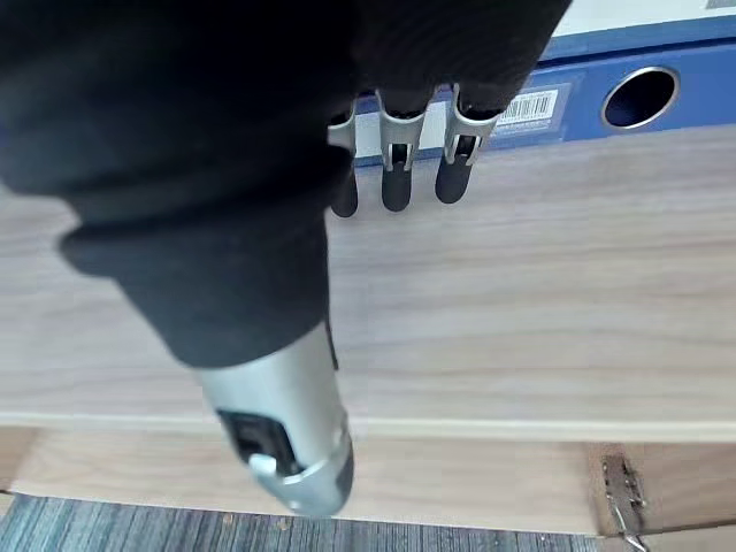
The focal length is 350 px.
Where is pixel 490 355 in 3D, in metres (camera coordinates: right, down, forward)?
(0.050, 0.025, 0.130)

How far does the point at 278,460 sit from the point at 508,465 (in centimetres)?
45.4

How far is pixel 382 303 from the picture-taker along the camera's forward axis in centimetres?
15.4

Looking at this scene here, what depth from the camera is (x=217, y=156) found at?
0.040 metres

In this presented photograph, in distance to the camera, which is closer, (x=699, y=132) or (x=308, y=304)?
(x=308, y=304)

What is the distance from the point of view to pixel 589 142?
17.4 cm

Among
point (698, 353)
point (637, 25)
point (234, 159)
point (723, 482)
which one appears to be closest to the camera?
point (234, 159)

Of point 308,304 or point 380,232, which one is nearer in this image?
point 308,304

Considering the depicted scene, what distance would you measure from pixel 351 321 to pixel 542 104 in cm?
13.3

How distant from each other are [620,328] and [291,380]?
0.409 ft

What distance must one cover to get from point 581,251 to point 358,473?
416 millimetres

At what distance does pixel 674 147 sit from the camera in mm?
163

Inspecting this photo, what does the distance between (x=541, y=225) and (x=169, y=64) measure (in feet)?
0.547

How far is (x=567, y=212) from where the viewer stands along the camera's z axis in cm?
16.5

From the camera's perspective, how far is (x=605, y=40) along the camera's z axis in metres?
0.141

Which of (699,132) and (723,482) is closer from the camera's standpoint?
(699,132)

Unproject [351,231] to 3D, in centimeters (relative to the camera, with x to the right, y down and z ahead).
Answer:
(-0.3, -3.1, 18.5)

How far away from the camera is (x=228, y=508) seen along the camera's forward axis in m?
0.488

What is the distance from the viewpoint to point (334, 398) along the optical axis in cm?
7.2

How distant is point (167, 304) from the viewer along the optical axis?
1.91 inches

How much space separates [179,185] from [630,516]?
41.4cm

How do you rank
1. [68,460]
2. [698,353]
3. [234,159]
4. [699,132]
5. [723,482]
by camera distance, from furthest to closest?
[68,460]
[723,482]
[699,132]
[698,353]
[234,159]

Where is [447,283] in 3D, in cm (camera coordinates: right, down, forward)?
(4.1, -0.3, 15.6)
